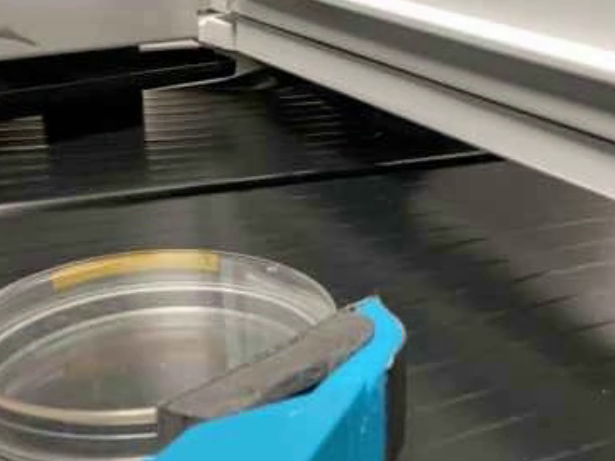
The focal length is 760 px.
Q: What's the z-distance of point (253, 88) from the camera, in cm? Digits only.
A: 49
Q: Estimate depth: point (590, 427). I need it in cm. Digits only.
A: 20
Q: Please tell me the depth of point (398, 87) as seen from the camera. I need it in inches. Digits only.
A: 13
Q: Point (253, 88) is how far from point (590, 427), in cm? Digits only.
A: 34
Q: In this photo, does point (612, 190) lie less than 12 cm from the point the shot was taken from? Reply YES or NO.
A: NO
